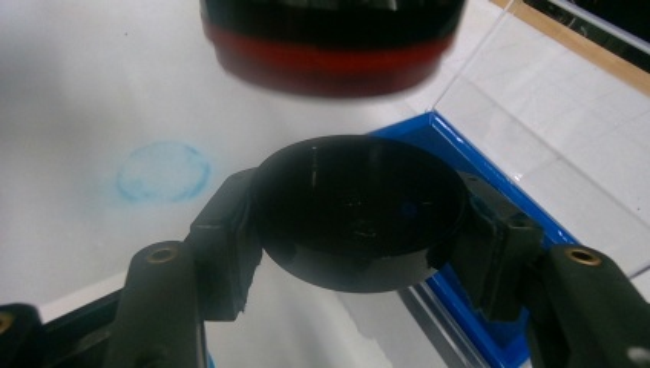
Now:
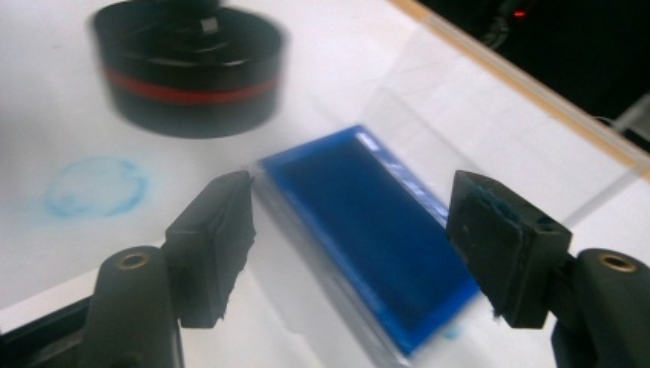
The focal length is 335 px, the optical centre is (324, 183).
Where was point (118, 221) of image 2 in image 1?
[184, 207]
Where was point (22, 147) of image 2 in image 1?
[96, 131]
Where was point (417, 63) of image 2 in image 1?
[493, 45]
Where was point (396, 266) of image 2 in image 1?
hidden
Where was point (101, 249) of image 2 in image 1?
[168, 235]
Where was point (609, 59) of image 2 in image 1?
out of view
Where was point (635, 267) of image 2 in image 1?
on the gripper
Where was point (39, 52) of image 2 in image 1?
[112, 40]
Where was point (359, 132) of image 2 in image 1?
[433, 119]
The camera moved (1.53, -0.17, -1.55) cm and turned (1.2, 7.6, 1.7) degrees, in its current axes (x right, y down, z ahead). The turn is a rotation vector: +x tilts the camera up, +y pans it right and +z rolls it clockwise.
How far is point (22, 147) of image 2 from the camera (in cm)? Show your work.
In image 1: (96, 131)
Lens distortion: small
With the camera's turn undone = (96, 131) rotated by (-1.2, -7.6, -1.7) degrees = (23, 141)
Parallax in y = 141 - 147 = -6 px, too small to triangulate
Estimated depth ~ 19.4 cm
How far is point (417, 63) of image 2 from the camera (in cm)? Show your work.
In image 1: (493, 45)
Lens distortion: small
With the camera's turn undone = (493, 45) rotated by (-1.2, -7.6, -1.7) degrees = (436, 56)
Parallax in x = 436 - 417 = 19 px
Pixels from centre = 436 - 324 = 112 px
Depth = (focal length * move right - pixels from centre * move ahead) / parallax = (335 * 1.53 - 112 * (-1.55)) / 19 = (512.55 - (-173.6)) / 19 = 686.15 / 19 = 36.1 cm
